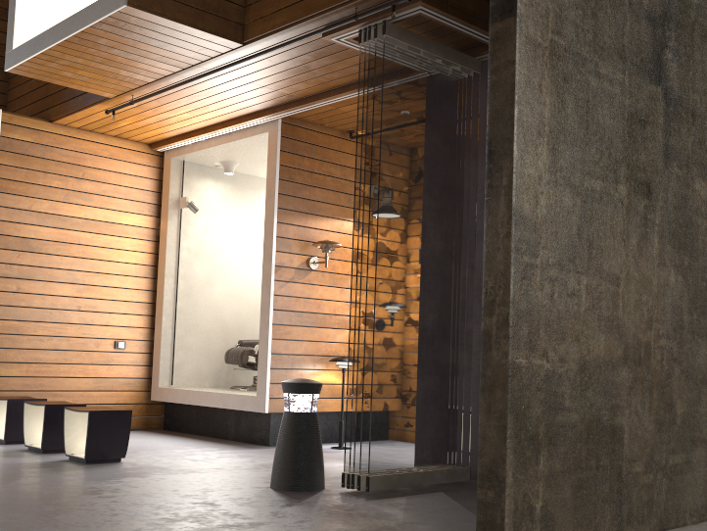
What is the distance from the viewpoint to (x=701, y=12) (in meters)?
4.97

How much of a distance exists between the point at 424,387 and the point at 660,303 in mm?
1740

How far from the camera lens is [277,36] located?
20.2 ft

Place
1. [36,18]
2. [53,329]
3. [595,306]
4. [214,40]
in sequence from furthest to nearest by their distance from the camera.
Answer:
[53,329], [36,18], [214,40], [595,306]

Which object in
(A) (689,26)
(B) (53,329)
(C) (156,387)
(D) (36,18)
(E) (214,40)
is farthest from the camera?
(C) (156,387)

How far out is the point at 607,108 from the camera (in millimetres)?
4217

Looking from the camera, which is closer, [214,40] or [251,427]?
[214,40]

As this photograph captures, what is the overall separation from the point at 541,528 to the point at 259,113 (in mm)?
5295

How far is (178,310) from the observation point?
30.8ft

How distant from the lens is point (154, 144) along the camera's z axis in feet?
30.8

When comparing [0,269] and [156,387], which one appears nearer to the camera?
[0,269]

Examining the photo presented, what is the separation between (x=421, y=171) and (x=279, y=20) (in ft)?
4.81

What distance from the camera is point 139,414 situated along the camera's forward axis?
362 inches

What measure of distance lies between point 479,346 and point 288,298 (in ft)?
7.73

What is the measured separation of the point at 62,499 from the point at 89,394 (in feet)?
13.6

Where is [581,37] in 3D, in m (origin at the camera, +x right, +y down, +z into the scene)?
(1.07, -1.07, 4.08)

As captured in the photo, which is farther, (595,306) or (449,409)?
(449,409)

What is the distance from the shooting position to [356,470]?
5.39 meters

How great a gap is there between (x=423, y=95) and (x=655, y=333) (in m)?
2.29

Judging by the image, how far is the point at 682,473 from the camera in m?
4.56

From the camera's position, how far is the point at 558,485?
378 centimetres

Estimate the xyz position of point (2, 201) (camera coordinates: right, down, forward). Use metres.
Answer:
(-3.33, -0.61, 8.36)

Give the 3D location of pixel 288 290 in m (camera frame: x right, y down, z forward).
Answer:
(-0.60, 0.23, 8.04)
